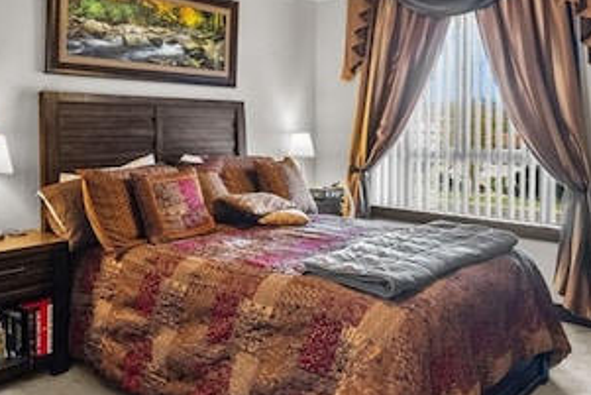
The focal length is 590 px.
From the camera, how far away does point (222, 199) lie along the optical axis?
374 centimetres

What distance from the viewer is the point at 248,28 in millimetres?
4938

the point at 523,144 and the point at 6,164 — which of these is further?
the point at 523,144

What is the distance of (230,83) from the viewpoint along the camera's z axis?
4791 millimetres

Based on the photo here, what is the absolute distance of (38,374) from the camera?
10.8ft

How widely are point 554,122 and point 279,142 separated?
7.45ft

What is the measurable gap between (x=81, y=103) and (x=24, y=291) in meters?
1.25

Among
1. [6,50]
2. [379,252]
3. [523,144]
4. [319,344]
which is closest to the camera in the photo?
[319,344]

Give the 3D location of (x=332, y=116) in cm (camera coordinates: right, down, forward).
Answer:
(34, -78, 560)

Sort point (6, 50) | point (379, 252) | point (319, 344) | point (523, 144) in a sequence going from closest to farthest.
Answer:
1. point (319, 344)
2. point (379, 252)
3. point (6, 50)
4. point (523, 144)

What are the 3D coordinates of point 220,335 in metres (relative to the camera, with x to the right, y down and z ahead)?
(-0.33, 0.57, 2.63)

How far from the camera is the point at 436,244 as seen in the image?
9.96 feet

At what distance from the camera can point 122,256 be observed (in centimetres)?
312

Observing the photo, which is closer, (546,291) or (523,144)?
(546,291)

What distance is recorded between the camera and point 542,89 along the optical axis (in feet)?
13.9

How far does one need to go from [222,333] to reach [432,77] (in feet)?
10.4

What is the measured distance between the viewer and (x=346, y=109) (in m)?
5.50

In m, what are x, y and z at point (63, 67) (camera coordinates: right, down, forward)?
(-1.48, -0.83, 3.63)

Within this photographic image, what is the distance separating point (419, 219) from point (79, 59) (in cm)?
301

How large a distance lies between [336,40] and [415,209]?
171 cm

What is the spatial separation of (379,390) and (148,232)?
1631mm

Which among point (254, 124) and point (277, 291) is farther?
point (254, 124)

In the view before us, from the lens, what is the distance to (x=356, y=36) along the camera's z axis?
524 cm
